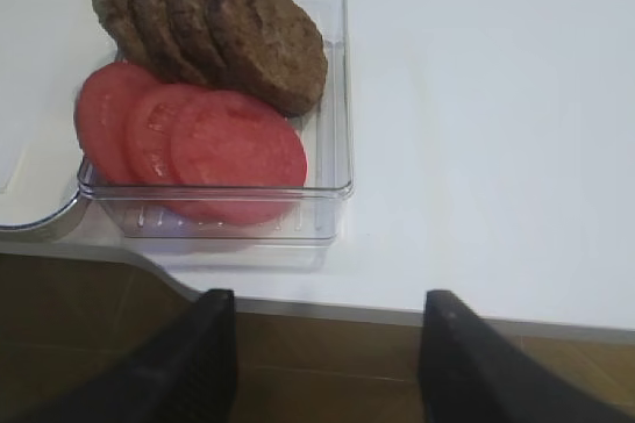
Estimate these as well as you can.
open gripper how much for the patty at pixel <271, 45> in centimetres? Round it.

Somewhere near 8 cm.

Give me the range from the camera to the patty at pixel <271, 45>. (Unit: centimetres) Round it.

Roughly 35 cm from the viewpoint.

